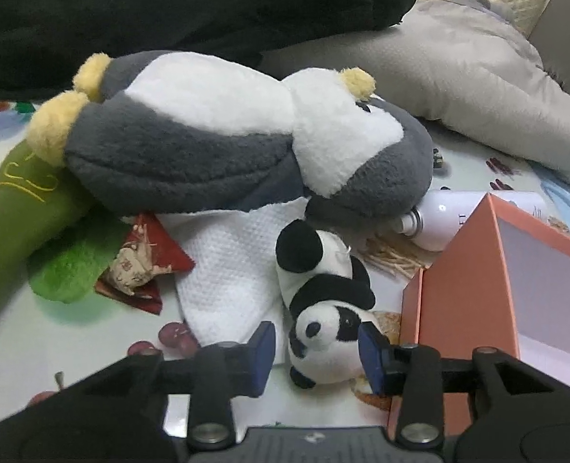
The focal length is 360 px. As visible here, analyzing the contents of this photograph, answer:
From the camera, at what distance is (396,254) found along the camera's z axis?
320mm

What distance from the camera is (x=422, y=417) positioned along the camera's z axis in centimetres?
5.8

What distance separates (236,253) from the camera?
0.240 metres

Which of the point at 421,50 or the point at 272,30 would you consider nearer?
the point at 272,30

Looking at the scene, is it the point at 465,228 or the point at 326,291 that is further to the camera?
the point at 465,228

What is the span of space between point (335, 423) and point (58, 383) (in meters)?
0.180

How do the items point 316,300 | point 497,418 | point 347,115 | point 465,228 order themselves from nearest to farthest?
point 497,418
point 316,300
point 465,228
point 347,115

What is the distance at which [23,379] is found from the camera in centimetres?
16.7

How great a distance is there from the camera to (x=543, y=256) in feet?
0.715

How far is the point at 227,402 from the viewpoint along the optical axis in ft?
0.225

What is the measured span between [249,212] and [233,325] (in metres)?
0.075

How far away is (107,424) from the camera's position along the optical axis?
0.053 metres

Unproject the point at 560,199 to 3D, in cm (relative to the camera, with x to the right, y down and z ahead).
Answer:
(49.7, -6.5, 50.7)

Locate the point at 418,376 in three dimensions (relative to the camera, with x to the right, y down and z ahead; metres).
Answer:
(0.032, 0.036, 0.078)

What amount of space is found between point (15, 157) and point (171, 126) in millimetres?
141

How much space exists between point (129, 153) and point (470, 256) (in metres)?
0.220

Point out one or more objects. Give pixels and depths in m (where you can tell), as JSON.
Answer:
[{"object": "grey pillow", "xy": [479, 91], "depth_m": 0.416}, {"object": "green plush", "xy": [7, 216]}, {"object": "white bottle", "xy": [446, 216], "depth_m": 0.304}, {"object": "white towel", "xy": [229, 278], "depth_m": 0.237}, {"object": "open orange box", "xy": [551, 293], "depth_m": 0.237}, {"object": "red packet", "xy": [142, 269], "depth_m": 0.212}]

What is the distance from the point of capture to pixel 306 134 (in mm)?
248
